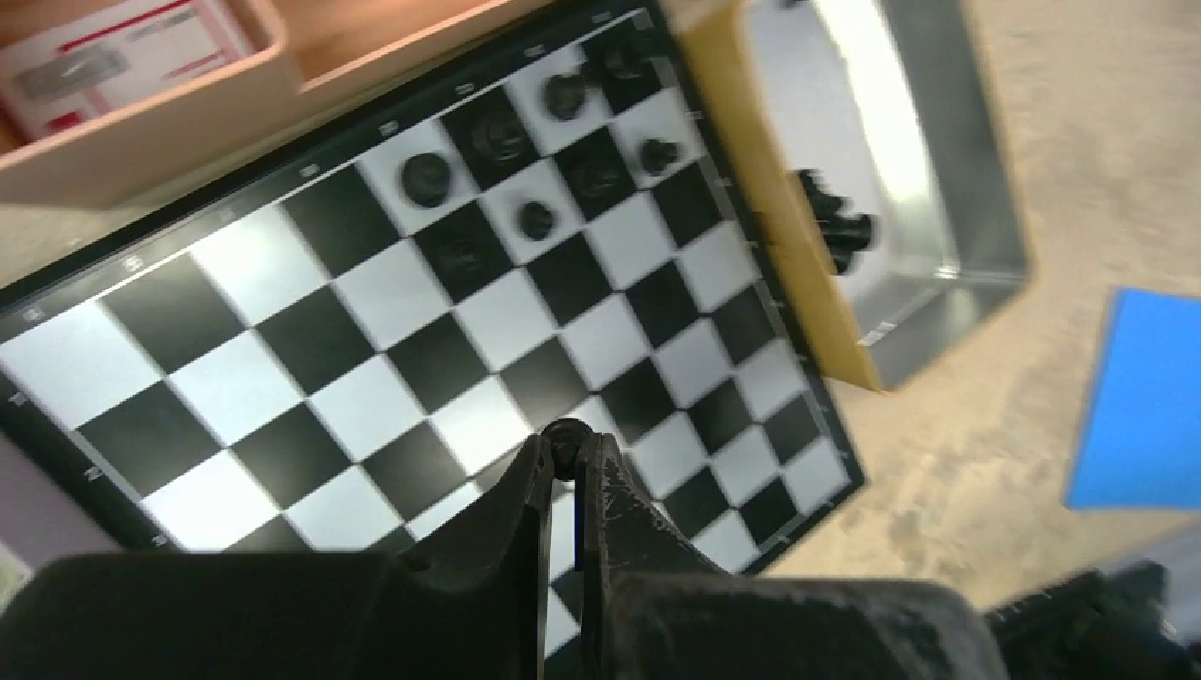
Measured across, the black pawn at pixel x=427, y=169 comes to 0.7 in.
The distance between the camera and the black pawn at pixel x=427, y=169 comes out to 8.7 in.
